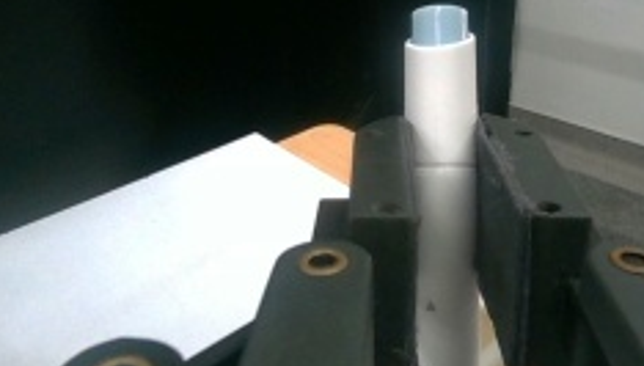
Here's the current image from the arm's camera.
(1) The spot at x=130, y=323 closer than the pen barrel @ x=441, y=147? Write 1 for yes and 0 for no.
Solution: 0
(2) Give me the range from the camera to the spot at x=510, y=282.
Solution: 0.079 m
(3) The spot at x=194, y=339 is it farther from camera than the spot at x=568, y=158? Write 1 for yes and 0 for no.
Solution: 0
